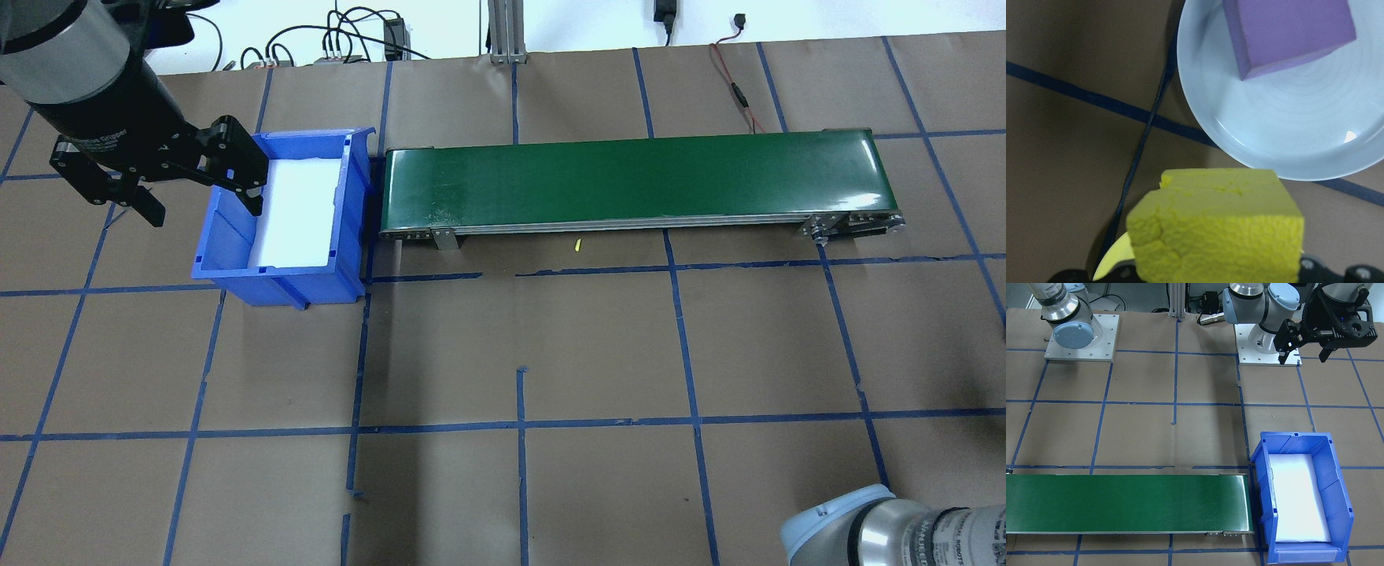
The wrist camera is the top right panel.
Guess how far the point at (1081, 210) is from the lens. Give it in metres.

That's 0.233 metres.

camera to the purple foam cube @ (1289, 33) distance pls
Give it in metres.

About 0.150 metres.

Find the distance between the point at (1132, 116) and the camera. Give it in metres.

Approximately 0.223 metres.

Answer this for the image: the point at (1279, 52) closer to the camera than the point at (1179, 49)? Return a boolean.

true

